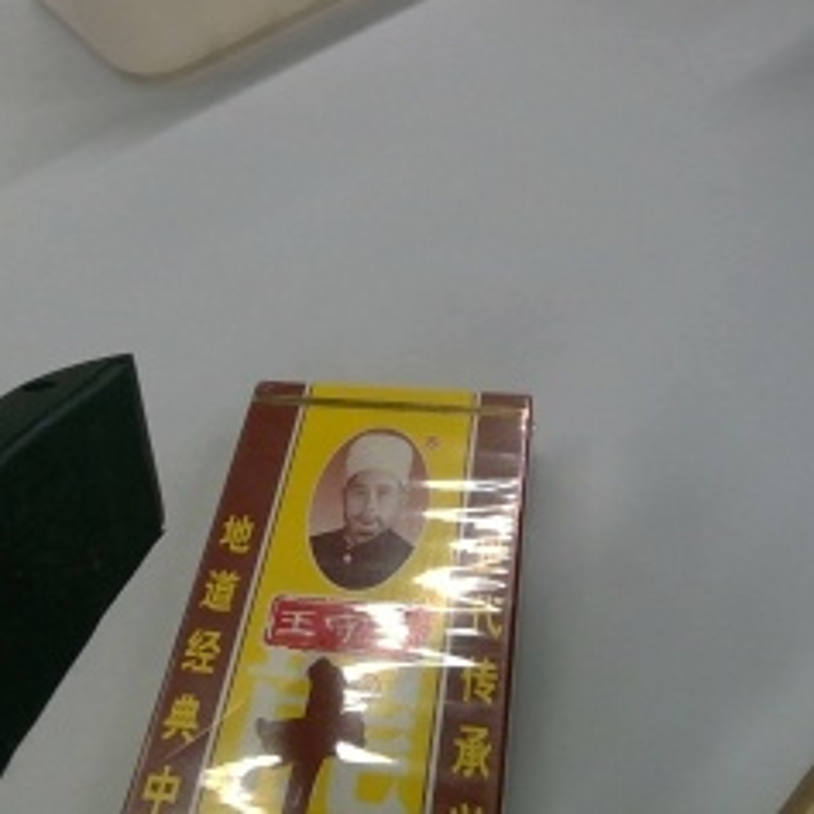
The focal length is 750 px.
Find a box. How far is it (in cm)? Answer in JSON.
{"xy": [334, 695], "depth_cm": 12.1}
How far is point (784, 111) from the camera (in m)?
0.236
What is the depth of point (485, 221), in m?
0.216
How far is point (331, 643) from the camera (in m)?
0.125
